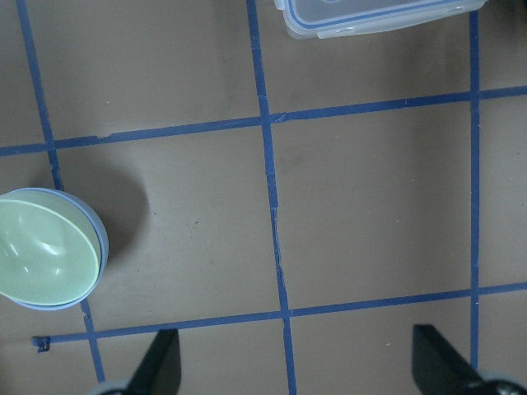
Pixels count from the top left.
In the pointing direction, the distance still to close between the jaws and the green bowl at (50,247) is 27.0 cm.
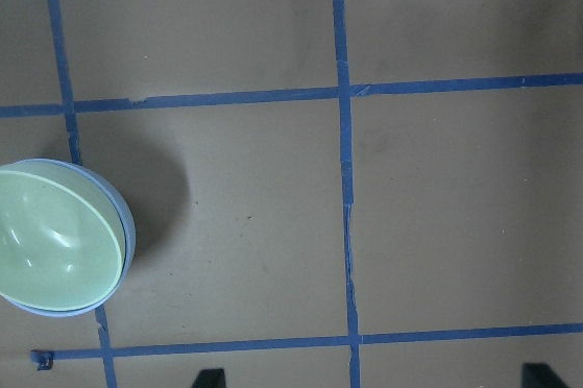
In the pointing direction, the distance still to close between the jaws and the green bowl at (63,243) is 27.0 cm.
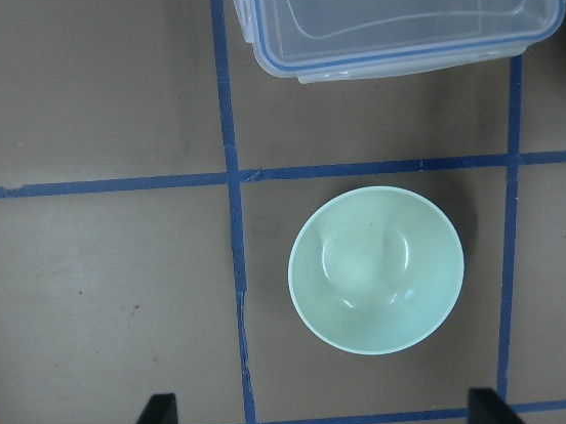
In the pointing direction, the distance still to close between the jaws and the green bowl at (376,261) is 25.4 cm.
